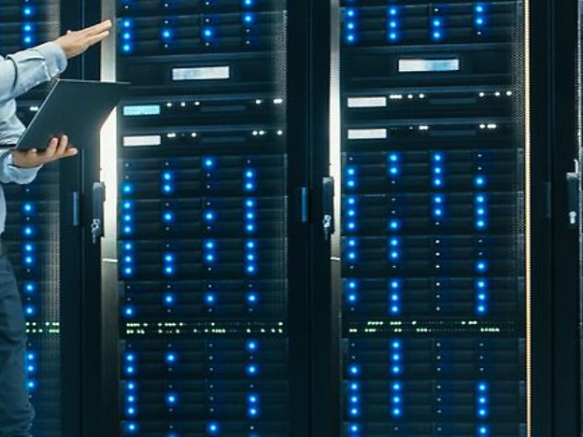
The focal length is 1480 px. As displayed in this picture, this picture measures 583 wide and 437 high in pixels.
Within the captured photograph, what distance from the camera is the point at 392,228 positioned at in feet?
13.8

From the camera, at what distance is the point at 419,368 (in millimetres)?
4193

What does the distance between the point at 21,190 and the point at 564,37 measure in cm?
166

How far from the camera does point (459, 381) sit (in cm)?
418

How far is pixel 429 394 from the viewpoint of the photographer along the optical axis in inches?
165

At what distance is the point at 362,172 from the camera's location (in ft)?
13.9

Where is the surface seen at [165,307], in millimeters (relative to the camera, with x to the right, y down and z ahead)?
(-368, 262, 4345)

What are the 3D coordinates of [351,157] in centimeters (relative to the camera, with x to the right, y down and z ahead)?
(17, -17, 427)

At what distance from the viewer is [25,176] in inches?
144

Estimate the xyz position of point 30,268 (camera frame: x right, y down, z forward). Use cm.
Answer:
(-78, 15, 446)

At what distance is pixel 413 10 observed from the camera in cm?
426

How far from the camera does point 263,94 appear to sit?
4.34m

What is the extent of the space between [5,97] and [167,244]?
0.99m

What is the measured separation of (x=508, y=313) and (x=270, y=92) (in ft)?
3.09

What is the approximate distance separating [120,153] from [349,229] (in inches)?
28.6

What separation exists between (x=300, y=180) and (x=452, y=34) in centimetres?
60

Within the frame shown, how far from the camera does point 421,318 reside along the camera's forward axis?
13.8 feet

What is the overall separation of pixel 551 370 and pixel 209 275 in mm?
1025
